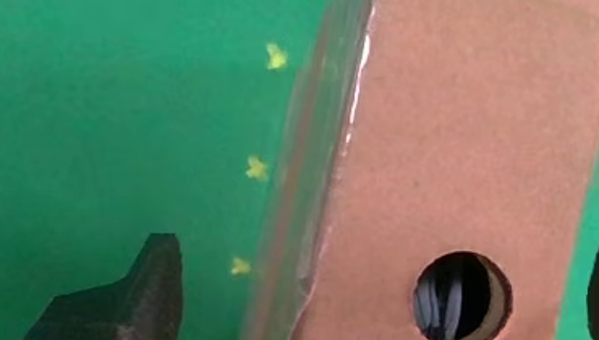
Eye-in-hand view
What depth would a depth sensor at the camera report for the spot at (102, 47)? 0.374 m.
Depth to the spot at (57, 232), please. 0.370 m.
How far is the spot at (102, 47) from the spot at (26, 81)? 0.042 m.
